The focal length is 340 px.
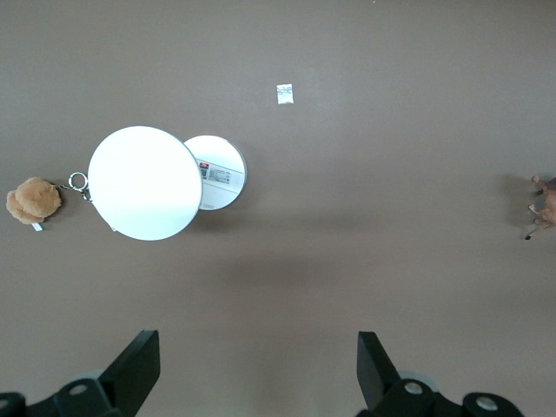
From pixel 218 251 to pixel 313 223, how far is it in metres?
0.171

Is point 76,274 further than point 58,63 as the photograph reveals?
Yes

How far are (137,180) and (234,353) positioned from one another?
41.1cm

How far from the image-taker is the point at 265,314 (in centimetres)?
60.7

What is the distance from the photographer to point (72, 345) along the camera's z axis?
0.613 m

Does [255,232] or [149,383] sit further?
[255,232]

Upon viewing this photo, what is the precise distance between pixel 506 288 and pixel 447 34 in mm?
451

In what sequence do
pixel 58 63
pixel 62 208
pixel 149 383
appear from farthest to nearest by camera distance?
pixel 62 208
pixel 58 63
pixel 149 383

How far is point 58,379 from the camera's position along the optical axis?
2.052 ft

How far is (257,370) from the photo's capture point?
62.9cm

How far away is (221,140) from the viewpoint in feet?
1.691

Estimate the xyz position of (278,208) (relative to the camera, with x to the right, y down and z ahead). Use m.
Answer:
(-0.004, -0.007, 0.572)

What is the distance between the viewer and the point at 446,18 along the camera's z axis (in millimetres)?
519

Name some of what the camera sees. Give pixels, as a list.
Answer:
- lion (552,209)

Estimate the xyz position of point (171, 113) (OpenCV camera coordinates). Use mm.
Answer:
(-176, -159, 540)

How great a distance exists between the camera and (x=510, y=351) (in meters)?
0.630

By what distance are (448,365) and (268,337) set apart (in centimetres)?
34.6

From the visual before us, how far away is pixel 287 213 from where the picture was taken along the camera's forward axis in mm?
574
